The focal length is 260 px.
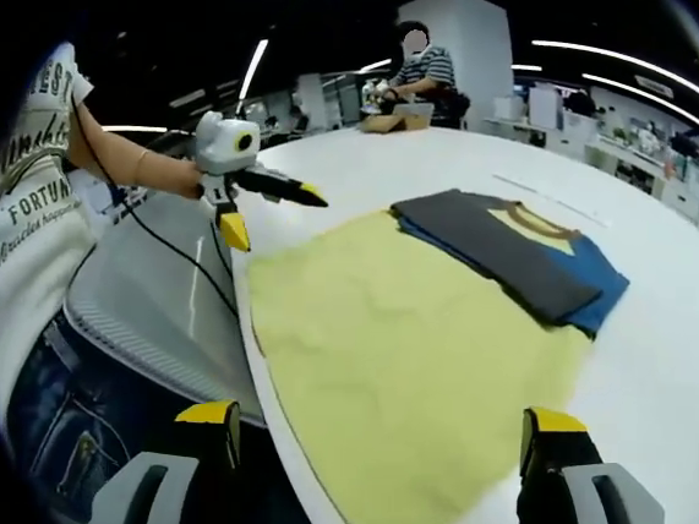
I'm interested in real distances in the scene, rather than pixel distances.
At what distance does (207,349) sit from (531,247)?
1.230 ft

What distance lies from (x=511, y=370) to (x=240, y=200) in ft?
2.35

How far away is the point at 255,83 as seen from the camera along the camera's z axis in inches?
165.49

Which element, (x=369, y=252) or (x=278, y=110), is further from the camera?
(x=278, y=110)

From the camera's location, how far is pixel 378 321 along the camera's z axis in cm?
22.9

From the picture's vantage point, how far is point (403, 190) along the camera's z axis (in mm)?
495

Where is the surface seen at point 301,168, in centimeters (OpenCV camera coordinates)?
(-16.6, -31.9, 83.5)

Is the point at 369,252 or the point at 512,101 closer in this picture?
the point at 369,252

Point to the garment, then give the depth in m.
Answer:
(515,261), 0.254 m

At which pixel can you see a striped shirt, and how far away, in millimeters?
(418, 77), 1401 millimeters

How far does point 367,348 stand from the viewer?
207mm

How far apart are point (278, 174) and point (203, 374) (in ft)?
0.91

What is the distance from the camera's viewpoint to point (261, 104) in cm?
444.1

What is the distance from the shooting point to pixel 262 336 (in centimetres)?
24.1

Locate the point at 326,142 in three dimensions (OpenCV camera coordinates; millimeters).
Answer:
(-135, -640, 1287)

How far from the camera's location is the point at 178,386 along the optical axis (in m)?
0.14

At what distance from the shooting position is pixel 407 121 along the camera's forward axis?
123.9cm

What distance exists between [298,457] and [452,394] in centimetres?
11.8

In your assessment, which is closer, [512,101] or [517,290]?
[517,290]

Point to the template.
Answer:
(399, 340)
